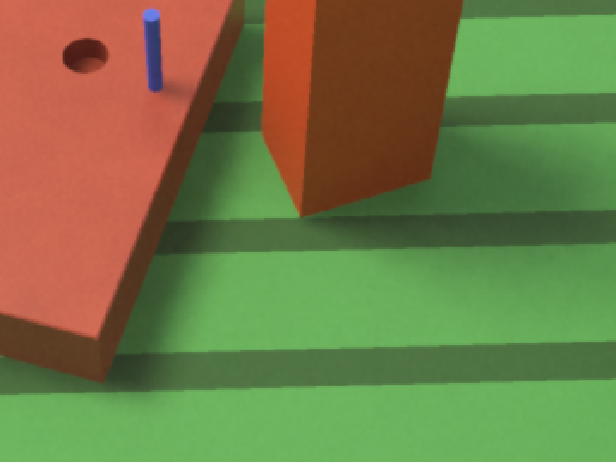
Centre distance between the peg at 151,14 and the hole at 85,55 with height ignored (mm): 22
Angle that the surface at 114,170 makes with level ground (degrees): 0
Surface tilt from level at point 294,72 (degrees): 90
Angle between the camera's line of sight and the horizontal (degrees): 56
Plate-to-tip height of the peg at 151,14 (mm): 28
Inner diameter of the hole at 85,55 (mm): 12
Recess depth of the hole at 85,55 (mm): 8
